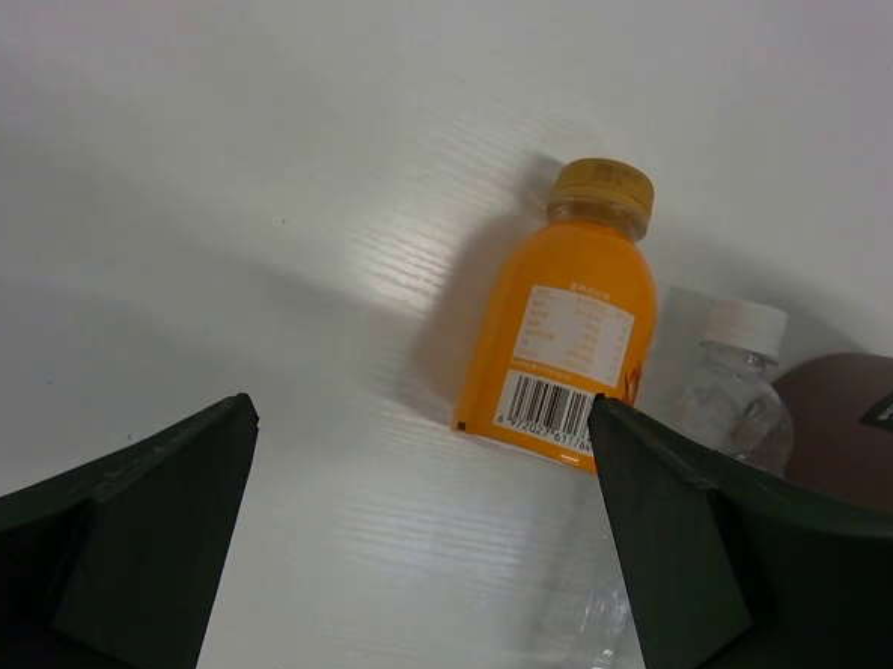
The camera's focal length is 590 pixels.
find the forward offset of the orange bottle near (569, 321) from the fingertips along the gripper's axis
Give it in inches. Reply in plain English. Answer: Moving straight along its axis, the tool tip reaches the level of the orange bottle near (569, 321) after 2.0 inches.
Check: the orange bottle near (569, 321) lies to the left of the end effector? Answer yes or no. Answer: No.
